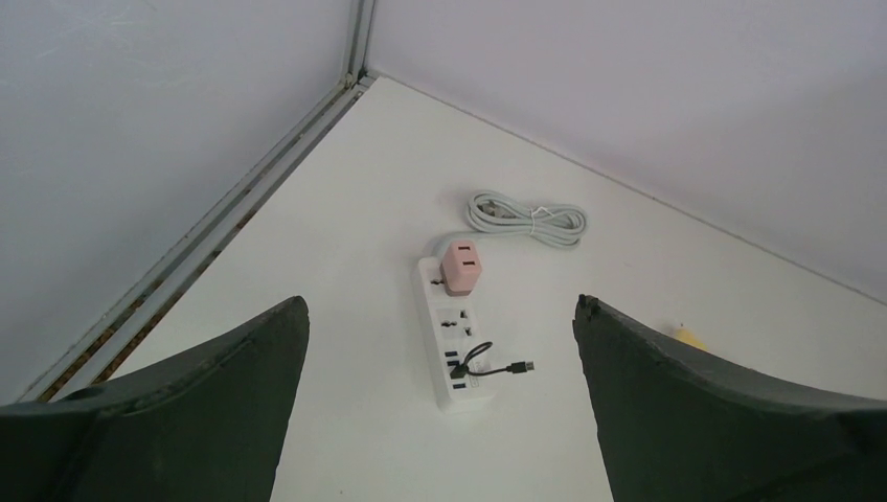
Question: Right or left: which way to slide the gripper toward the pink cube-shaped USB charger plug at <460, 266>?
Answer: right

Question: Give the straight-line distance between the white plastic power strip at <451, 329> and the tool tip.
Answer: about 29 centimetres

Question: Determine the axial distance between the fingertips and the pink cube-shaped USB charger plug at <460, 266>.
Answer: about 18 centimetres

